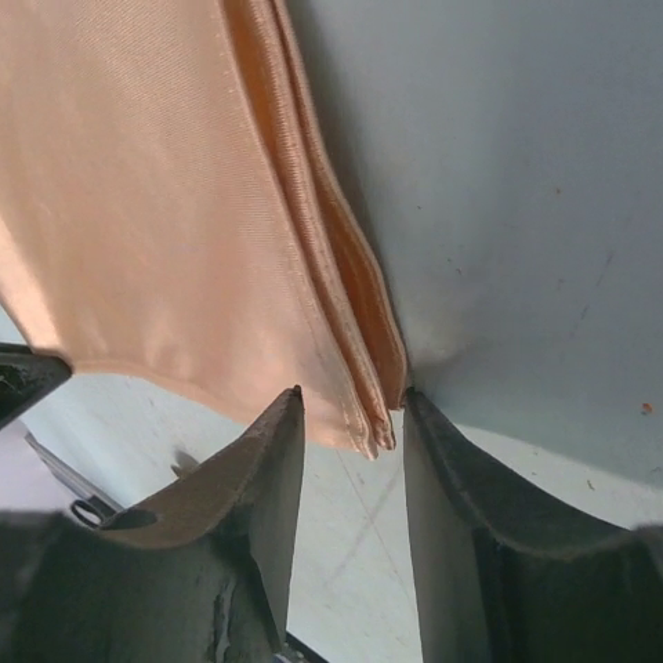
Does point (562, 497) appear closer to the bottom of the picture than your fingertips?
Yes
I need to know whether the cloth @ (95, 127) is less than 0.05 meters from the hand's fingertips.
No
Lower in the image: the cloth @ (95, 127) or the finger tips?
The finger tips
